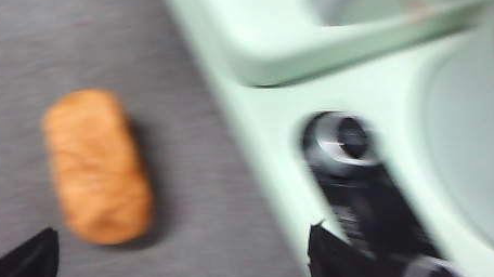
axial distance tip to the potato @ <98, 167> - 14 cm
the potato @ <98, 167> side relative to gripper (left/right) - Left
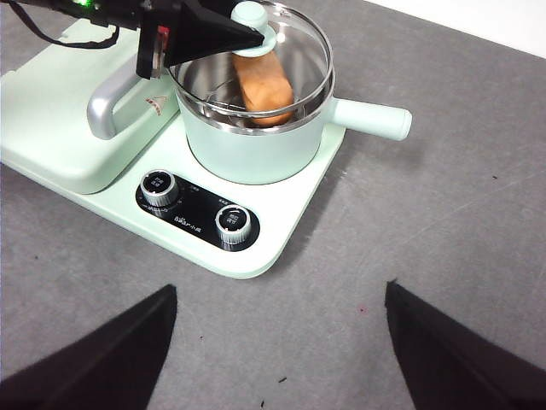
axial distance tip to the orange-brown potato @ <264, 84> - 28 cm
the orange-brown potato @ <264, 84> side relative to gripper (left/right) - Left
